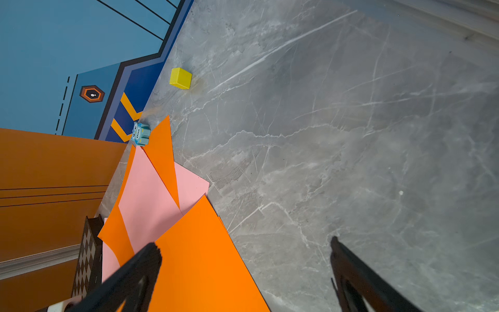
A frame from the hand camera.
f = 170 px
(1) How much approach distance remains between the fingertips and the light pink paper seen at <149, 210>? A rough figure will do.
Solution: ~25 centimeters
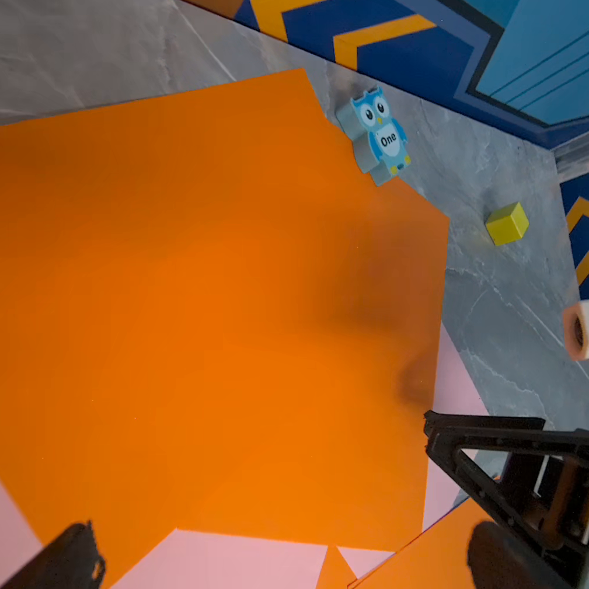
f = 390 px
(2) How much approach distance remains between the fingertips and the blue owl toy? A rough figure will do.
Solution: ~30 centimeters
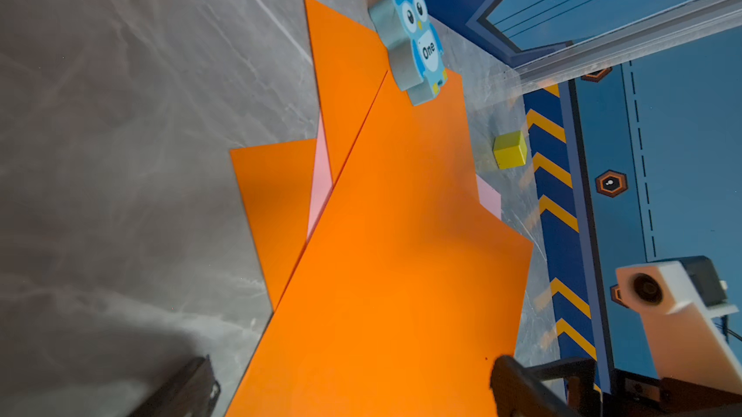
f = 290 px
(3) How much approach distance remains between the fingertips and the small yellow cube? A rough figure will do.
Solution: ~28 centimeters
